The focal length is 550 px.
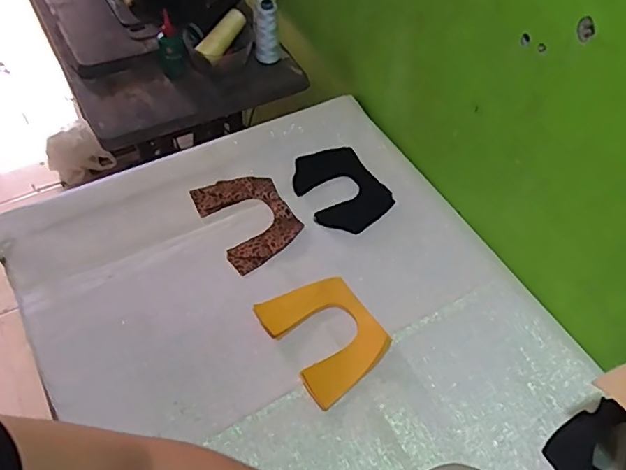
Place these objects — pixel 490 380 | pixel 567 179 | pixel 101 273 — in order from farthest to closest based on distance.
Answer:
pixel 101 273 → pixel 490 380 → pixel 567 179

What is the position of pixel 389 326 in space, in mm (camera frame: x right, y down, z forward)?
(101, 120, 720)

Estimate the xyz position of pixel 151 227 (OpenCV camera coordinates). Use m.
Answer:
(-0.233, -0.011, 0.790)

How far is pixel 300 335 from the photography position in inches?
27.27

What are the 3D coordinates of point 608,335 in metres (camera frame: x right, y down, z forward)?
(0.350, 0.119, 0.650)

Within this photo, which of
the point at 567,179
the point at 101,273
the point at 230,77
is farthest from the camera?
the point at 230,77

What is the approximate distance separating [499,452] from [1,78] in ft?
7.757

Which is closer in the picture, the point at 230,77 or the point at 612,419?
the point at 612,419

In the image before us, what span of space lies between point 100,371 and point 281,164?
0.402 m

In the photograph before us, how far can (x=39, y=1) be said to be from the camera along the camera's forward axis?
3.775 ft

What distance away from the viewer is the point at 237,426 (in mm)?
625

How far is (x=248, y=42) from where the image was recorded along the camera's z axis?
3.331ft

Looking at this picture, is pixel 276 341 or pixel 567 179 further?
pixel 276 341

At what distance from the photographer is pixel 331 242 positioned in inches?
31.19

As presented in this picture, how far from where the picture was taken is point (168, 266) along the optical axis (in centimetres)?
75.8

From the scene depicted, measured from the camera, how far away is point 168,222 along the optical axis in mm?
798

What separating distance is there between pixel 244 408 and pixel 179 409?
0.075 metres

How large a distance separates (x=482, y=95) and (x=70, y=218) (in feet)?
1.962

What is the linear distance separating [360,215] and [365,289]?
12.6 cm

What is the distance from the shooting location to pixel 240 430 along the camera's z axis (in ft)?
2.044

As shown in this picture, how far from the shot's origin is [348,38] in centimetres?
96.2

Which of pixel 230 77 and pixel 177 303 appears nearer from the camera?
pixel 177 303

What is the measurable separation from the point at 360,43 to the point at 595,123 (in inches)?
18.64
